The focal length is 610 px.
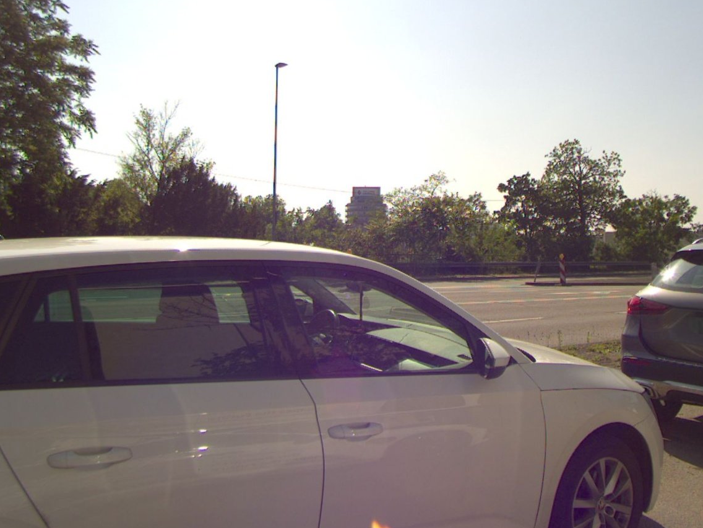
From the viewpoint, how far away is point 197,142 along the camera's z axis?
34.2 meters

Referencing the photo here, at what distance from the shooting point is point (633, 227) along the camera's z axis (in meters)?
49.6

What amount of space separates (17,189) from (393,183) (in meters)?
25.8

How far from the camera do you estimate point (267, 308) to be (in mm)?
2172

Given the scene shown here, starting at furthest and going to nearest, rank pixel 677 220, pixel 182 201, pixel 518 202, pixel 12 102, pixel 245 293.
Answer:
pixel 677 220
pixel 518 202
pixel 182 201
pixel 12 102
pixel 245 293

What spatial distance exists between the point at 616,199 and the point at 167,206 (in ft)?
124

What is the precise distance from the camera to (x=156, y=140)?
30.4 meters

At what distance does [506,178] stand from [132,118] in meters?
27.8

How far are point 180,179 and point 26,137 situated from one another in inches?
337

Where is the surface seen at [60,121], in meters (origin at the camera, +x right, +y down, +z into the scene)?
(-12.65, -5.96, 26.01)

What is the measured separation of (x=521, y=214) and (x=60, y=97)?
104ft

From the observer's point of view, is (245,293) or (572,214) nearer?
(245,293)

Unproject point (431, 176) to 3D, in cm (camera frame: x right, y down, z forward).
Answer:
(597, -630, 4560)

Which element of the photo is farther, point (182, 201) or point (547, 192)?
point (547, 192)

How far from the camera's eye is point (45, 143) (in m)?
26.0

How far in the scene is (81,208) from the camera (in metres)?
29.2

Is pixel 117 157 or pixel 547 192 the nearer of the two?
pixel 117 157

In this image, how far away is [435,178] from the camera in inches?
1813

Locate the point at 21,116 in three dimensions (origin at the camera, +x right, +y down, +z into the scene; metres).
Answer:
(-12.98, -5.58, 23.54)

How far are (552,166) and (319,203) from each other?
79.9 feet

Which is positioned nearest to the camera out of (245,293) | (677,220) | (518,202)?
(245,293)

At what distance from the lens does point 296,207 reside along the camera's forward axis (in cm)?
3042

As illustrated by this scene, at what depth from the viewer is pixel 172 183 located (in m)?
31.8
